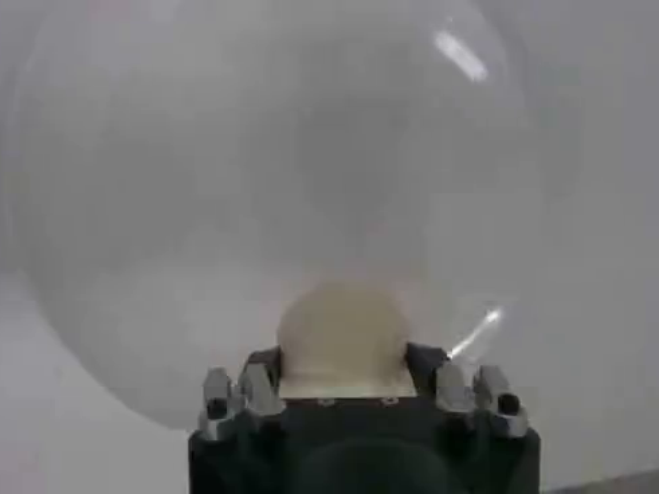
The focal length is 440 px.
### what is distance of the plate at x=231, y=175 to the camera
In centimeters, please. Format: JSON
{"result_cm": 26.3}

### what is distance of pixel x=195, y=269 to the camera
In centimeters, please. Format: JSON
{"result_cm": 26.4}

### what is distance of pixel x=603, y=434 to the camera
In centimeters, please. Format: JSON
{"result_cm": 34.3}

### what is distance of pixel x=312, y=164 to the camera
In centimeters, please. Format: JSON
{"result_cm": 27.3}

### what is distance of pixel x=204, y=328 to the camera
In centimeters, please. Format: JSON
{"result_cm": 26.9}

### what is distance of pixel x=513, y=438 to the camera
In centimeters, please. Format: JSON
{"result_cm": 12.6}

